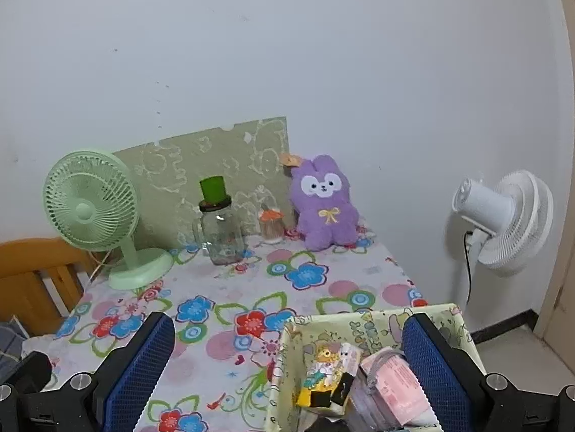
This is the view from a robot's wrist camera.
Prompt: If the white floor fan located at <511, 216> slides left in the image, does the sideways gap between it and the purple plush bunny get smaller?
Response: yes

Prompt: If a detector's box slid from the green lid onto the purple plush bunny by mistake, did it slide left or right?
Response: right

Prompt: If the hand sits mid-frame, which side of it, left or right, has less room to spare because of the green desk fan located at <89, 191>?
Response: left

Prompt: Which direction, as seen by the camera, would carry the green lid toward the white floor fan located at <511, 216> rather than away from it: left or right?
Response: right

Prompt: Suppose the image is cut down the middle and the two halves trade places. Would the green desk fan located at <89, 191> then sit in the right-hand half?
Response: yes

